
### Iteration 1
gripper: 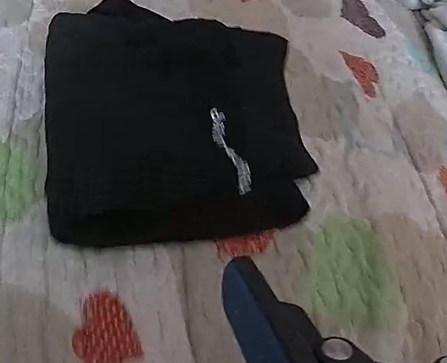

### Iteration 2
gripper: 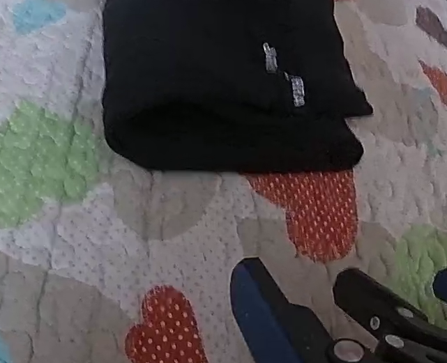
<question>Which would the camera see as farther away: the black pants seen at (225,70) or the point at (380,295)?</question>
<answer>The black pants seen at (225,70).</answer>
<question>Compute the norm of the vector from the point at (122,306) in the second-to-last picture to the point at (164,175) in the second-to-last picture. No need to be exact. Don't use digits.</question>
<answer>Eight centimetres.</answer>
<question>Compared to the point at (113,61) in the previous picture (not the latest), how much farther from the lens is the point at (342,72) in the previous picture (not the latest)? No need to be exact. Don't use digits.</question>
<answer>Seventeen centimetres.</answer>
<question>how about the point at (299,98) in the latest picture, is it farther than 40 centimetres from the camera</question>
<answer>No.</answer>
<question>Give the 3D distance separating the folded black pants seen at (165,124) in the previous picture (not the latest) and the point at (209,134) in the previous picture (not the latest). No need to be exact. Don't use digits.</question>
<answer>Three centimetres.</answer>
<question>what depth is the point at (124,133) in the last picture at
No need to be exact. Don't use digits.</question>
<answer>Twenty-four centimetres.</answer>
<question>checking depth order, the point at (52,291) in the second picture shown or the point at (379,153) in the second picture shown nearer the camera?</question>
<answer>The point at (52,291) in the second picture shown.</answer>
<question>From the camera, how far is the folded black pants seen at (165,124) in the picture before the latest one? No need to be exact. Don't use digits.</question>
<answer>Twenty-seven centimetres.</answer>
